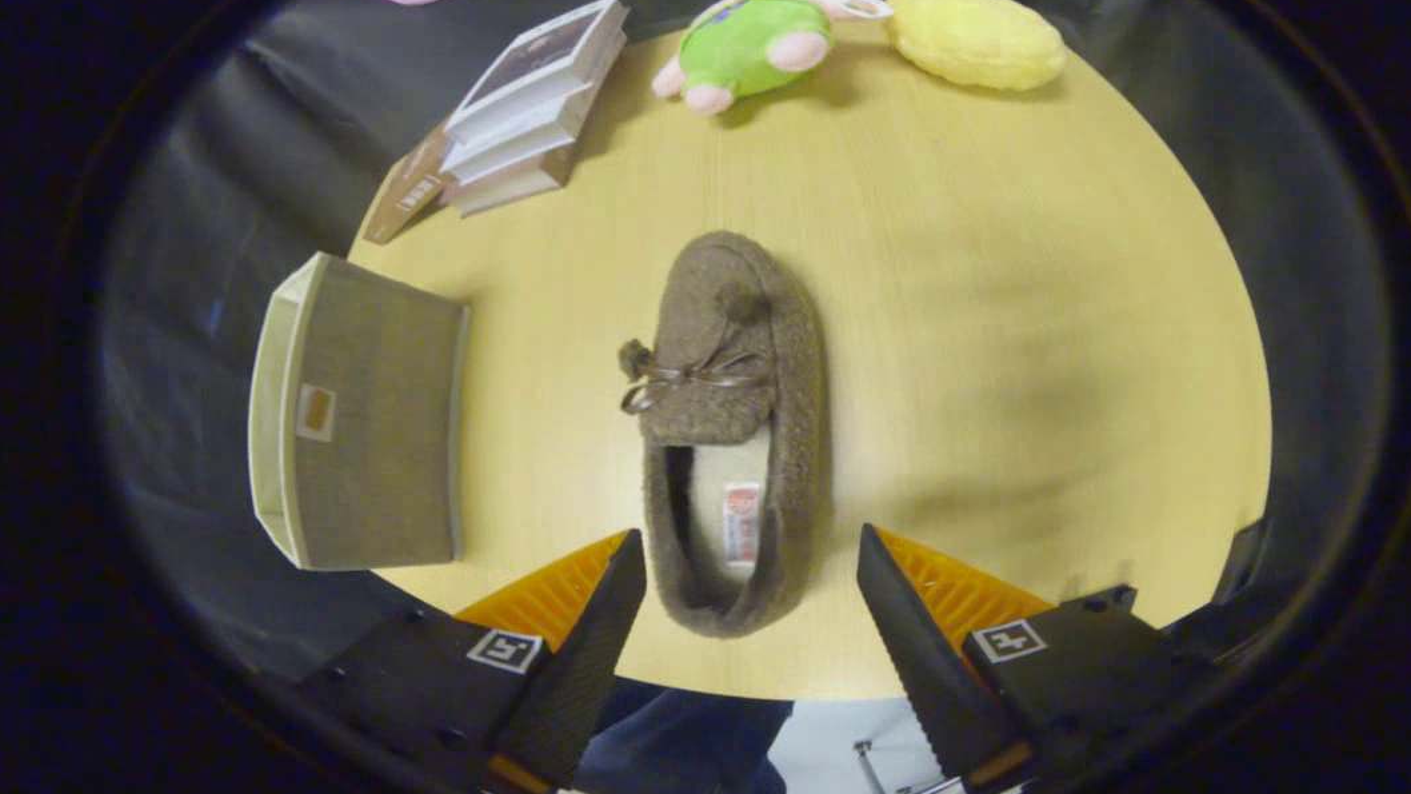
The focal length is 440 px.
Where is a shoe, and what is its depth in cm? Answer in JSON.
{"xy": [723, 398], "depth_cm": 18.6}
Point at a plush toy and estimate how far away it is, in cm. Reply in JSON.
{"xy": [771, 47], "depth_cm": 22.9}
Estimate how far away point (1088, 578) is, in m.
0.178
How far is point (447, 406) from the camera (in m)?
0.327
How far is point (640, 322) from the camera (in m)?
0.296
